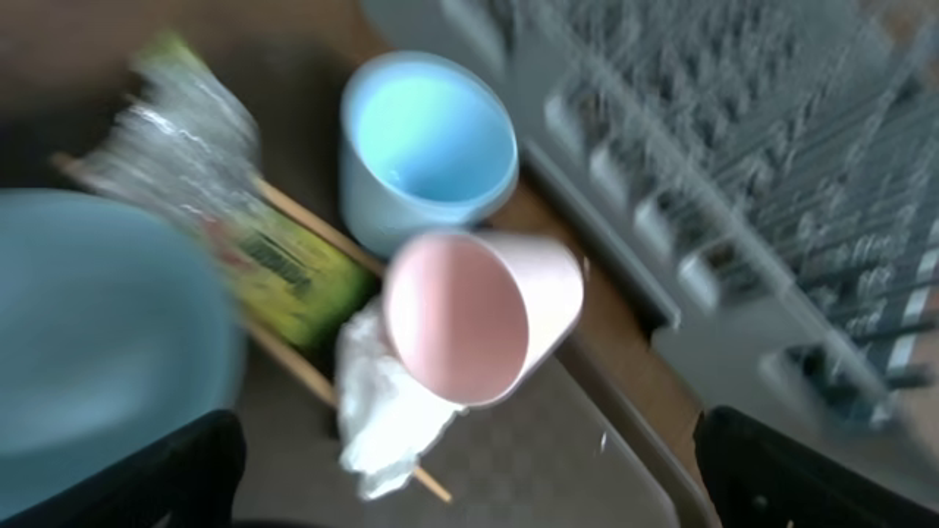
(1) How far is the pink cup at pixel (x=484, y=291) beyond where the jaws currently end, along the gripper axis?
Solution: Roughly 10.5 centimetres
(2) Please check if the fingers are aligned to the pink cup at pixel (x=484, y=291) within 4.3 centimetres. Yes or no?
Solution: Yes
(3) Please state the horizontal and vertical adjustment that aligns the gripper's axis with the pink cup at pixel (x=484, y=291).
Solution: 0.6 centimetres right, 2.6 centimetres down
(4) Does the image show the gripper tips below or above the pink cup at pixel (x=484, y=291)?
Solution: Below
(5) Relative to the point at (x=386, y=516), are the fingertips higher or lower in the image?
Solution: Higher
